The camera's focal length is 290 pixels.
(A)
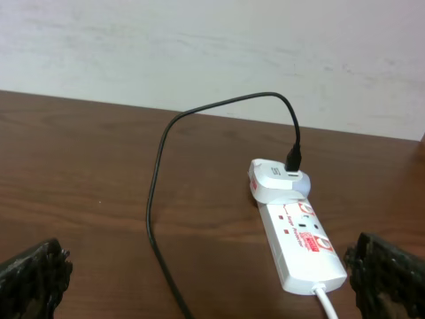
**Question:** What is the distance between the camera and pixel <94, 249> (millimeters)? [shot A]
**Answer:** 284

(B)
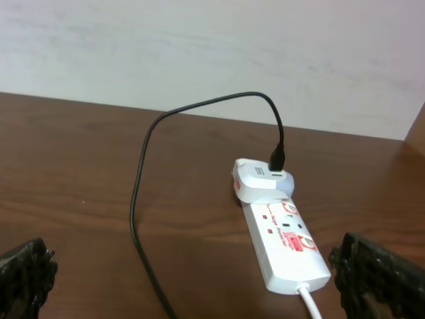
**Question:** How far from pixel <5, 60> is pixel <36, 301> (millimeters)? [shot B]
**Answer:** 606

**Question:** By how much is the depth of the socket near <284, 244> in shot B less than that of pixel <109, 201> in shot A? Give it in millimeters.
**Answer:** 46

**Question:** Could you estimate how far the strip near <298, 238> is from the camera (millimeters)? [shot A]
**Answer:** 301

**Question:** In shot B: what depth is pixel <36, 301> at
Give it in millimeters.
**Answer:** 82

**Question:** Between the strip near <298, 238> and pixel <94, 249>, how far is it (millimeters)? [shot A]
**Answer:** 209

